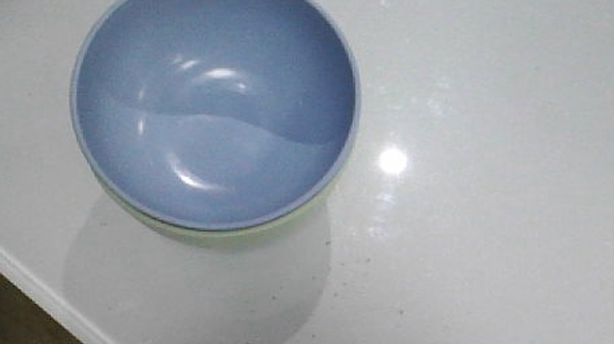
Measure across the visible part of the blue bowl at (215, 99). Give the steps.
Actual size ≈ 13.4 cm
Opposite edges: (71, 99), (357, 99)
Size in the image = 357 - 71 = 286 px
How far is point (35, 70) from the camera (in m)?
0.410
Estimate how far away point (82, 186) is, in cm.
37.4
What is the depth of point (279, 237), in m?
0.359
